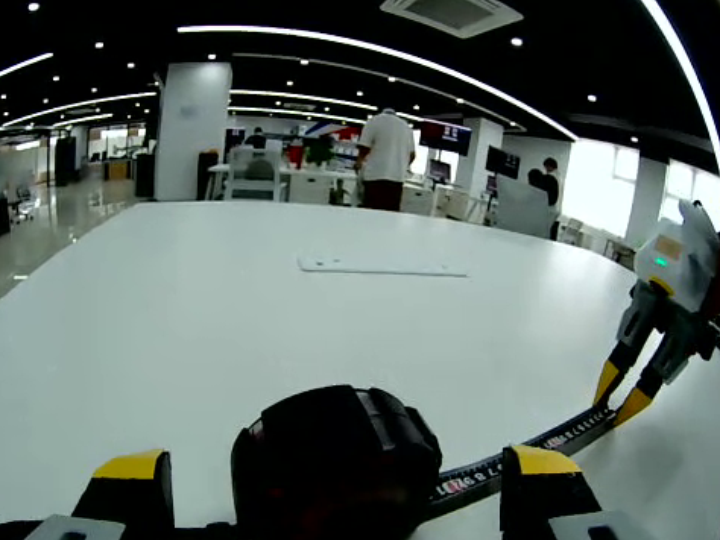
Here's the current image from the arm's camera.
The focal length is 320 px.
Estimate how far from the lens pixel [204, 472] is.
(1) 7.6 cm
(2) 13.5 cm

2

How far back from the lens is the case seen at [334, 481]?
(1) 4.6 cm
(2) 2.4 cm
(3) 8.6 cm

3

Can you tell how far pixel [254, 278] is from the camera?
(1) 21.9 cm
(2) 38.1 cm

2

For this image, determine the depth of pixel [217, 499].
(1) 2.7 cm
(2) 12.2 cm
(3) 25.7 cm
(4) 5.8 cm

2

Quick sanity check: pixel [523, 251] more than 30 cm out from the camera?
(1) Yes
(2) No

1

